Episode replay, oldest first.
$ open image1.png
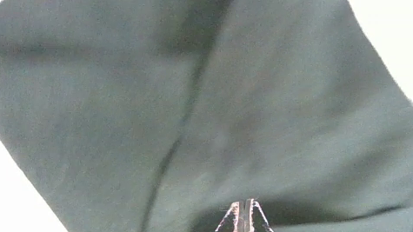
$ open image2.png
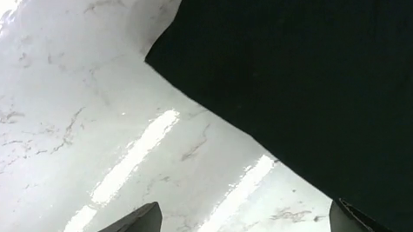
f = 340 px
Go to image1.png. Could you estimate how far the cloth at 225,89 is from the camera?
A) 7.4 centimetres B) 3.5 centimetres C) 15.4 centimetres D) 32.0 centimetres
C) 15.4 centimetres
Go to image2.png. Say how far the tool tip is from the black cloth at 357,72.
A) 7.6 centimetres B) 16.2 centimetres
B) 16.2 centimetres
